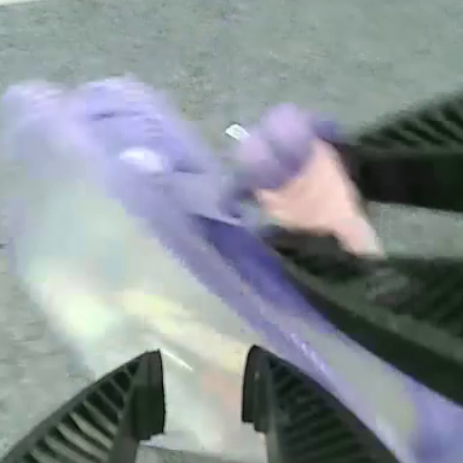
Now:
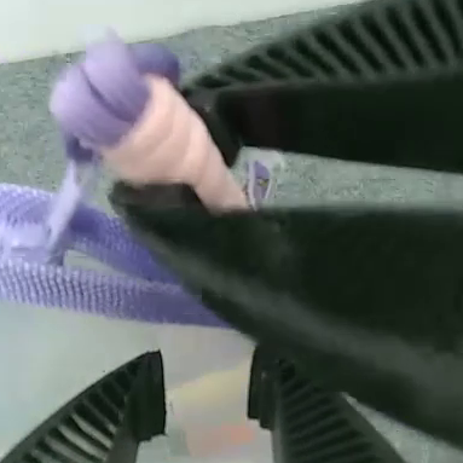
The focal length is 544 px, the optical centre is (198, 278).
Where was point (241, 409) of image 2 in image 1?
hidden
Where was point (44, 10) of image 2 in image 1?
out of view
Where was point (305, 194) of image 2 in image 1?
hidden
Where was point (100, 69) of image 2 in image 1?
moved
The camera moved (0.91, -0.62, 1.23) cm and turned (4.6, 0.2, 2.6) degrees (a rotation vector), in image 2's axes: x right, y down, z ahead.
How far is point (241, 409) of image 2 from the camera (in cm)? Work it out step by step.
Match in image 1: hidden, so can't triangulate
Depth: about 29.6 cm
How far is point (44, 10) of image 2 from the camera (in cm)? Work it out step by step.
Match in image 1: out of view, so can't triangulate
Depth: about 42.4 cm
